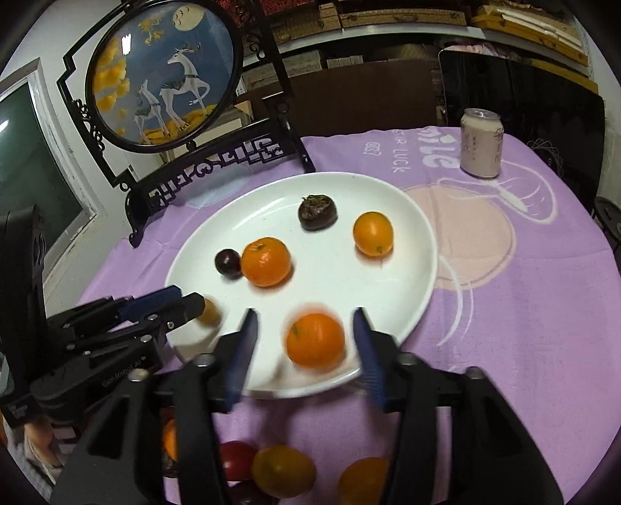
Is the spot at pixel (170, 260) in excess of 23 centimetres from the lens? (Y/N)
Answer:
Y
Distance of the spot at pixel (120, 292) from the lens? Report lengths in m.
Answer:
approx. 0.295 metres
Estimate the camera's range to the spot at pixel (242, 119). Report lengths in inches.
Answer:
approx. 38.4 inches
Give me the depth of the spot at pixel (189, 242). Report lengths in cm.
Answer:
approx. 25.5 centimetres
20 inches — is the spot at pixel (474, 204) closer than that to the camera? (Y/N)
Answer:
Y
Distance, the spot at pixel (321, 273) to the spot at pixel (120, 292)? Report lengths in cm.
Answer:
approx. 33.0 centimetres
